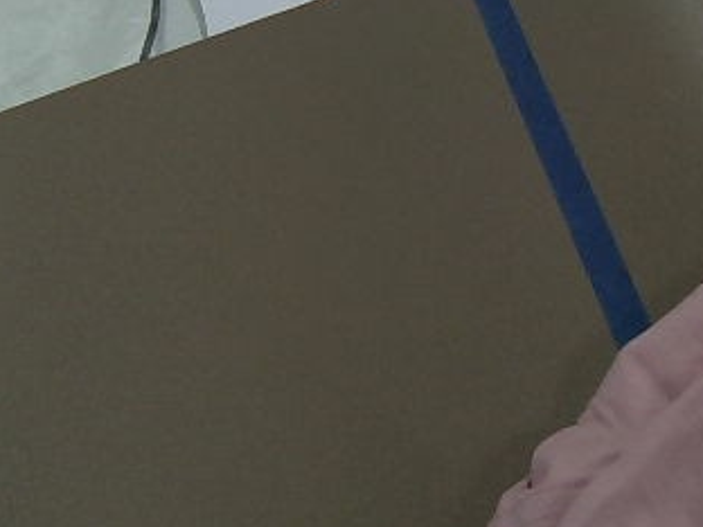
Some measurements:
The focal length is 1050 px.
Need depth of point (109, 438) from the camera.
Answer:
286 millimetres
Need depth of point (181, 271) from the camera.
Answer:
305 millimetres
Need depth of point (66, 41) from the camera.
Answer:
517 millimetres
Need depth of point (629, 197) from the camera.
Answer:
273 millimetres
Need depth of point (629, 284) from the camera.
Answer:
262 millimetres
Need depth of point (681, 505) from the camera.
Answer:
232 millimetres
